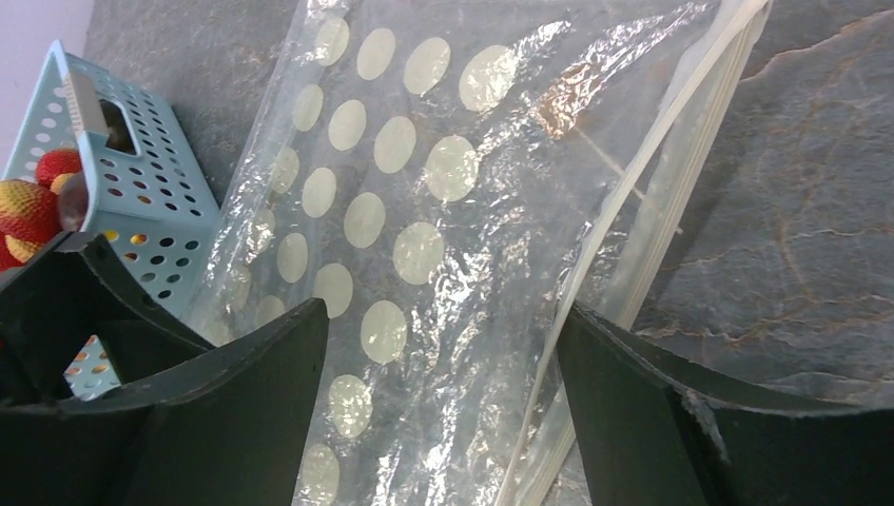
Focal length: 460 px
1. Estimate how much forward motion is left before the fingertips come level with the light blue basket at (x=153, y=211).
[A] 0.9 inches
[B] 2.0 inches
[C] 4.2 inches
C
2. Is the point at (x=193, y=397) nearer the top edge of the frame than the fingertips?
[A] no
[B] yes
A
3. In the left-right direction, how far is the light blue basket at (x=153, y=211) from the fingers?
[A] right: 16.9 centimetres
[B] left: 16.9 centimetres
B
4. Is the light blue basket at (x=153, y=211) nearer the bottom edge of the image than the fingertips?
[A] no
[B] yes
A
